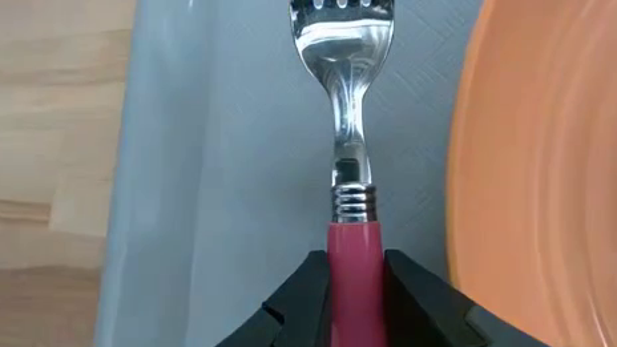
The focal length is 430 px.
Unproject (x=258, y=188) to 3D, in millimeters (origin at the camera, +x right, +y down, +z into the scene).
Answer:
(-17, 5, 149)

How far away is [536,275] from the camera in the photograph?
0.100 meters

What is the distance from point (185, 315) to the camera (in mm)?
152

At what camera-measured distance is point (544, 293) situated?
0.328 feet

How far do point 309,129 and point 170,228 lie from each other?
0.203ft

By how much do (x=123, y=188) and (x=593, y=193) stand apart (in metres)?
0.147

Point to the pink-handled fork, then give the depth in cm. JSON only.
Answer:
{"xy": [346, 113], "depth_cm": 10.5}

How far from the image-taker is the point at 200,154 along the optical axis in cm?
16.0

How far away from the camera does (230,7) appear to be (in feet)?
0.538

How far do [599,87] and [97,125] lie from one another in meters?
0.180

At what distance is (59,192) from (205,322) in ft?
0.307

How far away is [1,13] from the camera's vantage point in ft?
0.728

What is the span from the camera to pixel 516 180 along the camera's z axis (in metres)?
0.102

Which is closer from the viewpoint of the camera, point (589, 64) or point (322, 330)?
point (322, 330)

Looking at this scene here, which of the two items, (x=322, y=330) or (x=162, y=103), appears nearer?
(x=322, y=330)

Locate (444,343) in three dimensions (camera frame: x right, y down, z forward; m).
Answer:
(0.020, 0.025, 0.062)

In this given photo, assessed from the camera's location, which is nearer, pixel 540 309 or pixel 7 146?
pixel 540 309

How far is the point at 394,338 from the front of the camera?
0.087m

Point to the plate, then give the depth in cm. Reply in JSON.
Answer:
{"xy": [603, 154], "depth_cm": 10.4}
